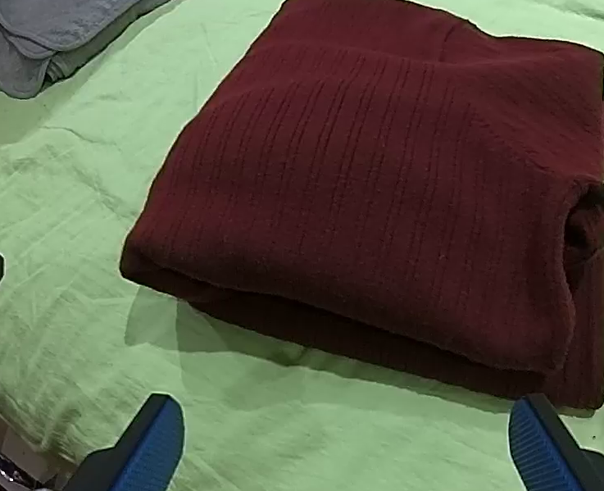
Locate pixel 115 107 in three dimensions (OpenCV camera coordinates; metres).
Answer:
(-0.166, -0.122, 0.414)

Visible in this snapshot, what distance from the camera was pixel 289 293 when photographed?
211 millimetres

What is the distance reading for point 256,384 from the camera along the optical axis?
240 mm

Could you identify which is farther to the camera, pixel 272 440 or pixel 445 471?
pixel 272 440

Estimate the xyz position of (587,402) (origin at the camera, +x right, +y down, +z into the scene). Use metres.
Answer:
(0.126, 0.070, 0.191)

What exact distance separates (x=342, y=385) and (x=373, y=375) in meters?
0.015

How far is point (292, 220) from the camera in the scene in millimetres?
211

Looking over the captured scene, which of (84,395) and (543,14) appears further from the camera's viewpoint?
(543,14)

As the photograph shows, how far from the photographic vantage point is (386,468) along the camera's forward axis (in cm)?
20.6

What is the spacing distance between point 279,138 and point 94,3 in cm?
39.1

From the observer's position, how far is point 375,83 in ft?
0.804

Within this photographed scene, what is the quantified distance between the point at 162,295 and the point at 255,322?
0.066 m

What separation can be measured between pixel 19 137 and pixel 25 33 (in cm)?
14.7

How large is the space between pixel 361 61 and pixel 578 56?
0.457 ft

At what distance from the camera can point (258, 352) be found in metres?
0.249

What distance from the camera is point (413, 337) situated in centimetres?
20.3

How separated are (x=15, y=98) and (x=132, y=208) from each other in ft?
0.951

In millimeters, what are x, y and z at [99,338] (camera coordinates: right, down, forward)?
(-119, 53, 276)

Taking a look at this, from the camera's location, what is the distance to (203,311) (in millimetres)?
267

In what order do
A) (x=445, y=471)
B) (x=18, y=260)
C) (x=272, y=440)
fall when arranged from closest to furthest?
(x=445, y=471), (x=272, y=440), (x=18, y=260)

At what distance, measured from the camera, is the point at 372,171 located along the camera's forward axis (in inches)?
8.40

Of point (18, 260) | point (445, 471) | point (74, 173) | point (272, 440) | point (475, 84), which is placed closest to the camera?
point (445, 471)

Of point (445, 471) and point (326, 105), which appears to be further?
point (326, 105)
